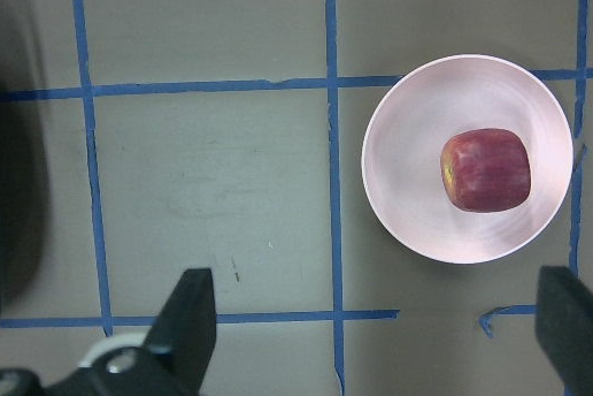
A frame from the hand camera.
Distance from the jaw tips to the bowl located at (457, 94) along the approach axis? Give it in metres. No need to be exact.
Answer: 0.36 m
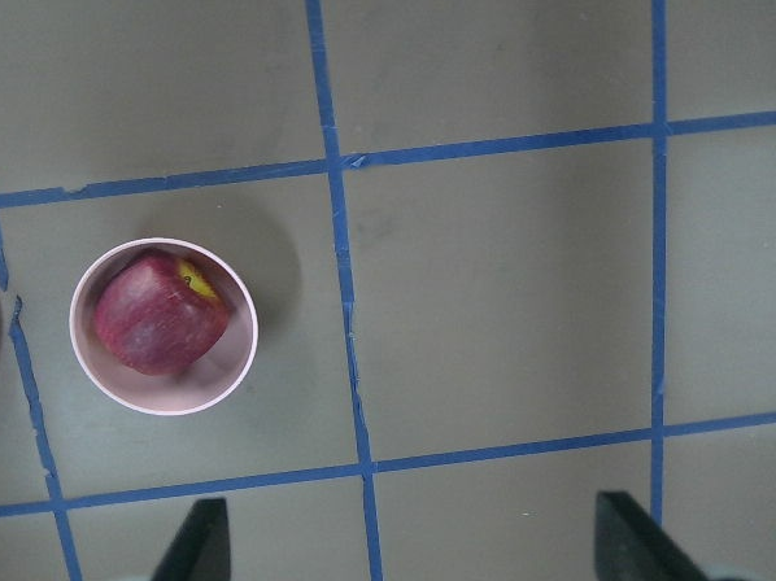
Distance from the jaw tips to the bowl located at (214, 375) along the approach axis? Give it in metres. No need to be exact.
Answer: 0.25 m
